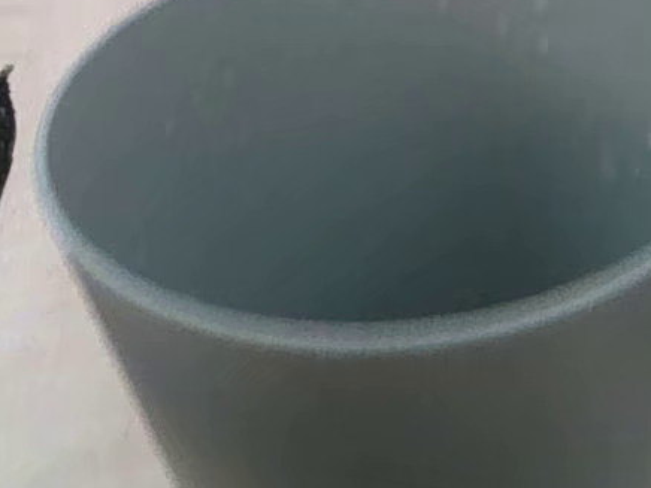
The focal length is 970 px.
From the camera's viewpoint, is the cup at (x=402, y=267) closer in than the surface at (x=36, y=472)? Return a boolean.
True

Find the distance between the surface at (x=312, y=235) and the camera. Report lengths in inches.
Somewhere near 5.9 in.

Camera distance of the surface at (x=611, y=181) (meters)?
Its depth is about 0.127 m.

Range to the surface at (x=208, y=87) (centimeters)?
The surface at (x=208, y=87) sits about 13.0 cm away.

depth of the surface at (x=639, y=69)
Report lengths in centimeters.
11.4 cm or so.

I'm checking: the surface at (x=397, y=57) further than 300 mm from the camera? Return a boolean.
False

